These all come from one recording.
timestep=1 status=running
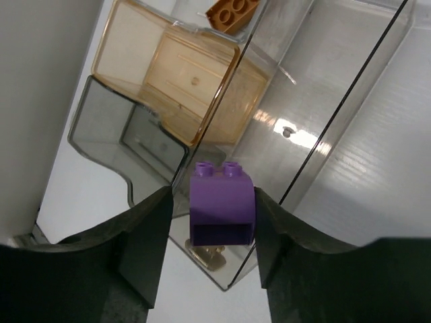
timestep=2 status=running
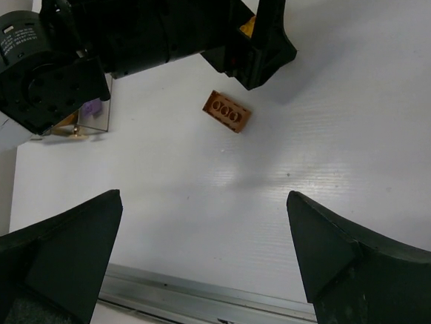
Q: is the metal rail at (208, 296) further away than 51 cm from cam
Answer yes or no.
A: no
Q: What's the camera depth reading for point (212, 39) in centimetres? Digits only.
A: 26.4
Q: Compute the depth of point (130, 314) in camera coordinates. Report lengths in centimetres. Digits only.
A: 43.4
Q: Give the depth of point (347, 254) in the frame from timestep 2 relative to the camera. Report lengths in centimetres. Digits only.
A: 8.1
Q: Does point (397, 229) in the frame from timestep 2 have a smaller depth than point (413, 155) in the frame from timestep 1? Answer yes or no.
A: no
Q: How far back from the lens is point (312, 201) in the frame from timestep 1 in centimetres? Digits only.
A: 21.3
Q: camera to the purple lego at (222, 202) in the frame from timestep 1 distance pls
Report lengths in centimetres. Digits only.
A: 12.4
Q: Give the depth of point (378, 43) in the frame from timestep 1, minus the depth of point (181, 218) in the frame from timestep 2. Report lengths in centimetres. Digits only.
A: -21.6
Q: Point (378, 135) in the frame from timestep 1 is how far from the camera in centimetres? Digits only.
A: 19.0
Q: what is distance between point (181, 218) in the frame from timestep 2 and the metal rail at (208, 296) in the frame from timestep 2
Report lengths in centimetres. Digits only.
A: 10.7
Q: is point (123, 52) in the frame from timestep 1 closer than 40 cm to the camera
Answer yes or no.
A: yes
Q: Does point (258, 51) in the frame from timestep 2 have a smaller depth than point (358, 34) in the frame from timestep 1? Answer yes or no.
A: no
